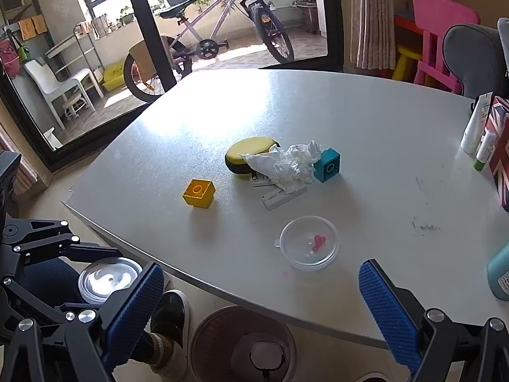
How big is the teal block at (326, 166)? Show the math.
Physical size ≈ 4.4 cm
Edge pixels: (318, 180), (337, 152)
Size in the image = √((337 - 318)² + (180 - 152)²) = 34 px
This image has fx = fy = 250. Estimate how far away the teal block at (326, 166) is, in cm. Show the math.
Depth = focal length · physical size / size in the image = 250 · 4.4 / 34 = 32.4 cm
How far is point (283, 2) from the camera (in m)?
2.146
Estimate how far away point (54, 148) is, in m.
1.518
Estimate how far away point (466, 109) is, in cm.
37.6
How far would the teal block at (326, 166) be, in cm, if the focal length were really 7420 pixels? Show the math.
Depth = focal length · physical size / size in the image = 7420 · 4.4 / 34 = 960.2 cm
